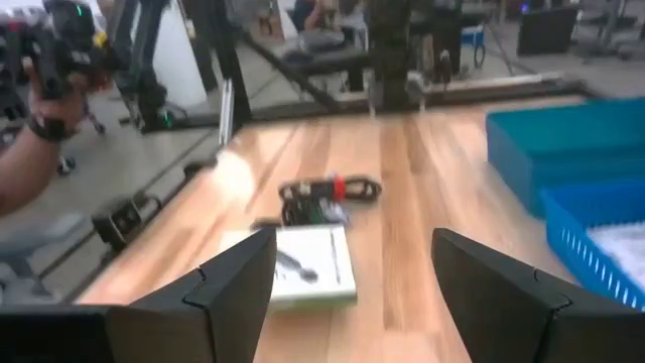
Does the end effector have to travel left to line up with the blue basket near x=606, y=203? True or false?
False.
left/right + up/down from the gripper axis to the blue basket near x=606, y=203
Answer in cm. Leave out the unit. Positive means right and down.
27.2, 7.6
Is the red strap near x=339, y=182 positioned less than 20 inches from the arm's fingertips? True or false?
True.
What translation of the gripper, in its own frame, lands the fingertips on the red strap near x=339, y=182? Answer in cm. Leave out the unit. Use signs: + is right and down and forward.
0.9, 8.6, 28.8
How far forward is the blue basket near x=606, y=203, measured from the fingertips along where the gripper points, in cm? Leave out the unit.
20.1
